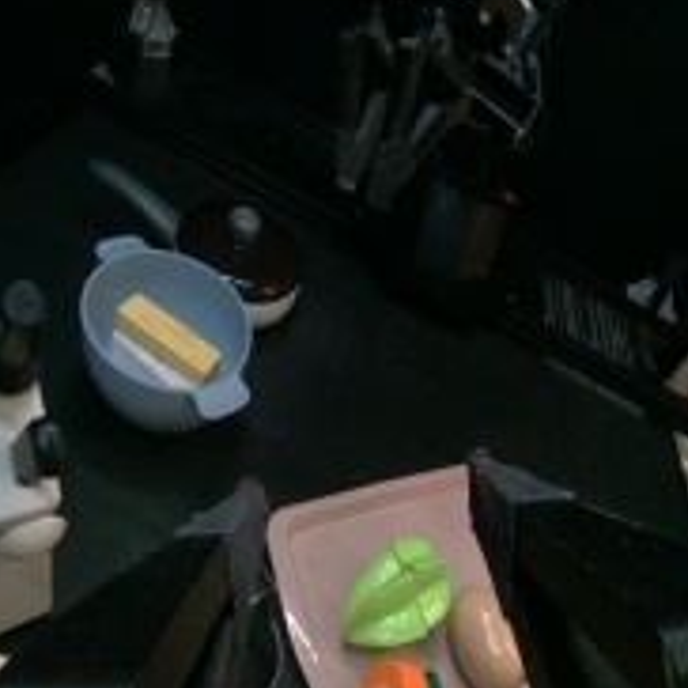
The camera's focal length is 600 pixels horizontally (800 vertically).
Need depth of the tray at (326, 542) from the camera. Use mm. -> About 382 mm from the camera.
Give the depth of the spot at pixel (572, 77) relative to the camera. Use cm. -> It's 67.2 cm away.
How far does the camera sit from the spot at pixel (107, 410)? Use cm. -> Maybe 39.4 cm.
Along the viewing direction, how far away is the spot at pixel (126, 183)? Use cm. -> I'd say 51.6 cm.
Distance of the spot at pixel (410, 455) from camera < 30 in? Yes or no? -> Yes.
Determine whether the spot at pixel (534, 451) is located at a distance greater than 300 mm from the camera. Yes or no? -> Yes.
